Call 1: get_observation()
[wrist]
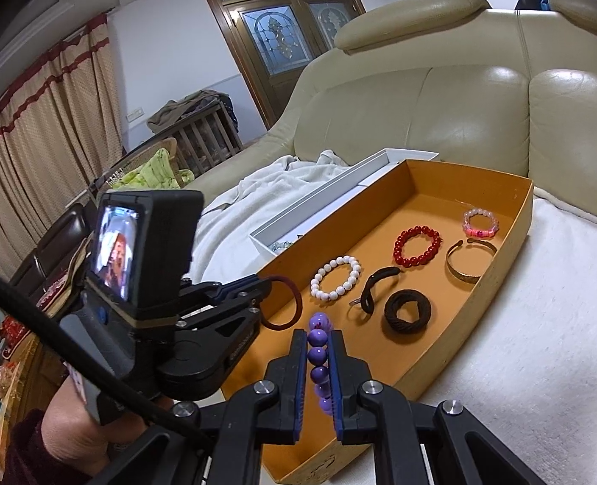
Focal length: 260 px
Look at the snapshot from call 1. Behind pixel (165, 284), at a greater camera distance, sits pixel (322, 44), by 2.63 m.
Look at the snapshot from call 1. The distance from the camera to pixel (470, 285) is 0.21 m.
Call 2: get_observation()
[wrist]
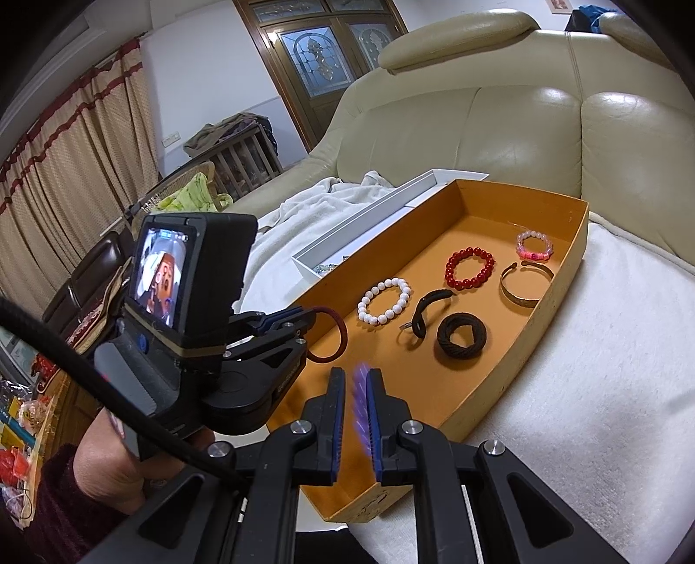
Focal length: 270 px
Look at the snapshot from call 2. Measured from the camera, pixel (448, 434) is 0.14 m away.
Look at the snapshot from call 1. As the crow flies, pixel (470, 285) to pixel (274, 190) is 0.48 m.
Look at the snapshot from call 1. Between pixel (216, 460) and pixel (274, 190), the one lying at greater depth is pixel (274, 190).
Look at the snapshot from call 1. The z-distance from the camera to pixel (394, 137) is 0.50 m.
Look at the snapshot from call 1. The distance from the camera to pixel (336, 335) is 0.11 m.
